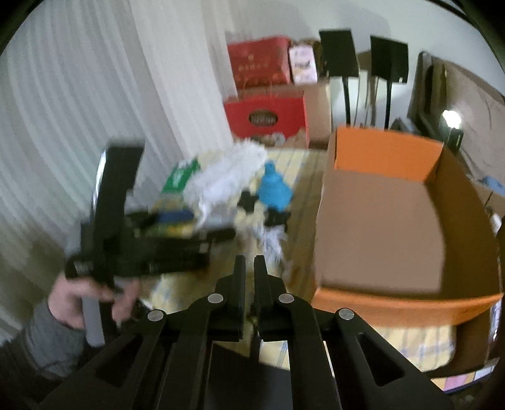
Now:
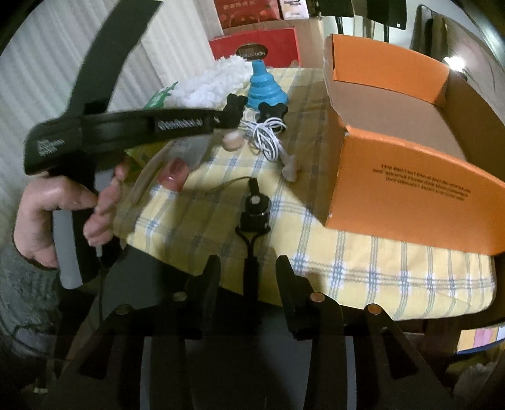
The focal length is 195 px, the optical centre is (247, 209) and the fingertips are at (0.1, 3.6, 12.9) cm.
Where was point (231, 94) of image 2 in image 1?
[244, 189]
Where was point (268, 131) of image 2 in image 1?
[273, 241]
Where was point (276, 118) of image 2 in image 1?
[281, 225]
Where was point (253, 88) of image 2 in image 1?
[263, 188]
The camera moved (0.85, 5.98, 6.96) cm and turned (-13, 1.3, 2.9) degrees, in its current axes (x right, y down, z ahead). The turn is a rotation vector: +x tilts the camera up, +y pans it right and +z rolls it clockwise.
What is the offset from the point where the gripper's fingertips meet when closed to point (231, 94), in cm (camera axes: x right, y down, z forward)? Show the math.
In image 1: (244, 189)
Lens distortion: too large to triangulate
Estimated depth ≈ 24.5 cm
Right of the camera ≈ -2.3 cm
Down from the camera ≈ -16.7 cm
From the fingertips = (right, down, depth) − fingertips = (-2.3, -16.7, 24.5) − (0.1, 3.6, 12.9) = (-2.4, -20.3, 11.6) cm
Between the fingers? no
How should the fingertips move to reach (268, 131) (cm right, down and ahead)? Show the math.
In image 1: (273, 241)
Lens distortion: too large to triangulate
Estimated depth ≈ 18.3 cm
Right of the camera ≈ 2.1 cm
Down from the camera ≈ -7.9 cm
From the fingertips = (right, down, depth) − fingertips = (2.1, -7.9, 18.3) − (0.1, 3.6, 12.9) = (2.0, -11.5, 5.4) cm
Between the fingers? no
